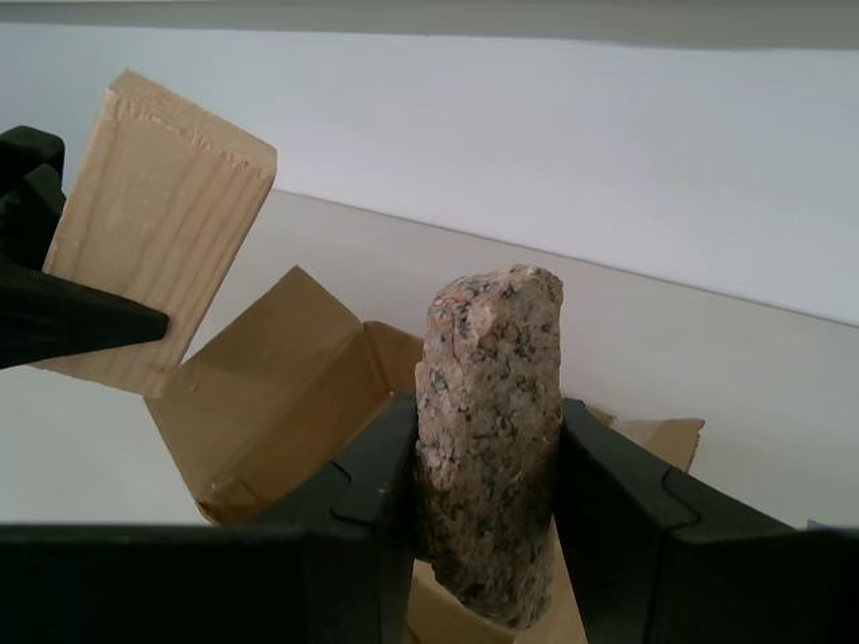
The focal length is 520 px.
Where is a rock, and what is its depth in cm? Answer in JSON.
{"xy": [487, 374], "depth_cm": 8.2}
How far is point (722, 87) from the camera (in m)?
0.413
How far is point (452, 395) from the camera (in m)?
0.082
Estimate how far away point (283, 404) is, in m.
0.404
